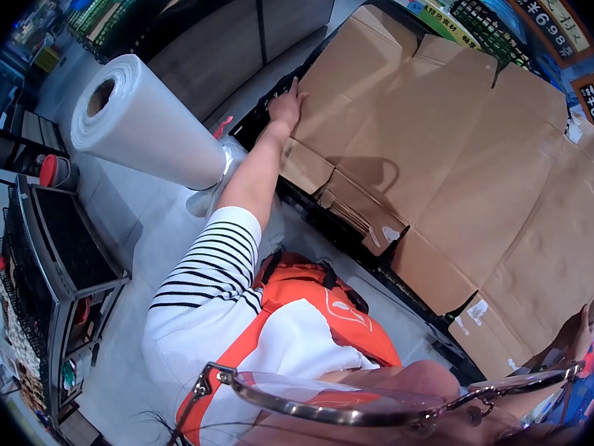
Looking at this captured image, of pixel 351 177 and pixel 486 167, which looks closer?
pixel 486 167

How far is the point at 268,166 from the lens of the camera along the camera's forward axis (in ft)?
1.235

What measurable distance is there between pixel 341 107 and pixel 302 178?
8.22 inches

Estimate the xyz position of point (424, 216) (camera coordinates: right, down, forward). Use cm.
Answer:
(25.9, -1.3, 41.3)

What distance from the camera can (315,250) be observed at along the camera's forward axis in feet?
4.832

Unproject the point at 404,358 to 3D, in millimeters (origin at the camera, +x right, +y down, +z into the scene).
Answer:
(928, 1180, 1557)

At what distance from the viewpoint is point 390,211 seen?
0.464m

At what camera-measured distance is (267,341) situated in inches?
7.19

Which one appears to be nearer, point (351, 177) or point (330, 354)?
point (330, 354)

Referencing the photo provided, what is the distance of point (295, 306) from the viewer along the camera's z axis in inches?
8.74

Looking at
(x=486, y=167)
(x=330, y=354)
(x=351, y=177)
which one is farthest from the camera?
(x=351, y=177)

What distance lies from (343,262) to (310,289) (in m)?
1.194

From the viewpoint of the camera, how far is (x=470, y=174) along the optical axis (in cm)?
34.4

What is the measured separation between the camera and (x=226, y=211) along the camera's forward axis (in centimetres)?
28.2

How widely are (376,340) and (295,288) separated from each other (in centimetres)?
13.5

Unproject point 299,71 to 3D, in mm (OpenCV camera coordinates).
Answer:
(5, -389, 491)

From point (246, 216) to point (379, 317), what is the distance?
1618mm

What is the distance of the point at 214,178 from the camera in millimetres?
364

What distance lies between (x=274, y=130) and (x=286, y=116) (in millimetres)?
61

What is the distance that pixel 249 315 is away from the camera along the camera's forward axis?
8.05 inches

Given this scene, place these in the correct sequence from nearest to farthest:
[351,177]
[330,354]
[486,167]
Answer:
[330,354], [486,167], [351,177]

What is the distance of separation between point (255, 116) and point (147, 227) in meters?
1.317
